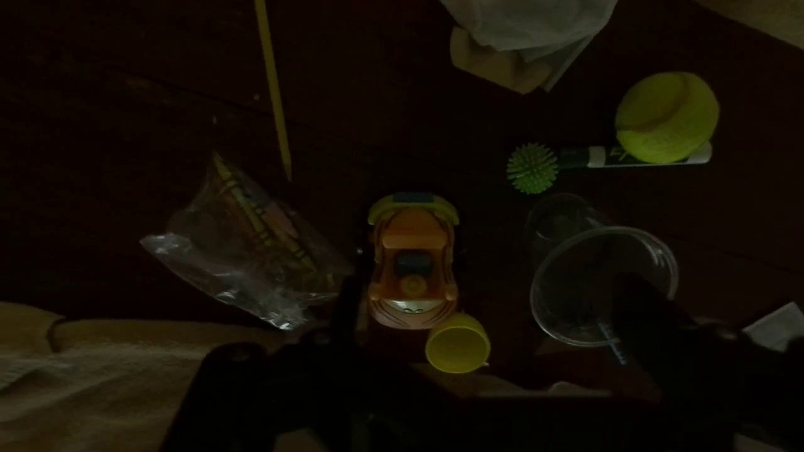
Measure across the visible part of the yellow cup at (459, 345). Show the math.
Actual span ≈ 6.0 cm
Edges: (432, 365), (483, 329)
Span in pixels = sqrt((483 - 432)^2 + (365 - 329)^2) = 62 px
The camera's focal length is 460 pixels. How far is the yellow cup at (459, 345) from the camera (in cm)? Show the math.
Distance = focal length * actual span / span in pixels = 460 * 6.0 / 62 = 44.5 cm
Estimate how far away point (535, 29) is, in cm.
31.8
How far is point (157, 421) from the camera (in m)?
0.51
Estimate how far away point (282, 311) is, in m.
0.39
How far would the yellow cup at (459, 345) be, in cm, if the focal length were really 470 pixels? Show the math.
Distance = focal length * actual span / span in pixels = 470 * 6.0 / 62 = 45.5 cm
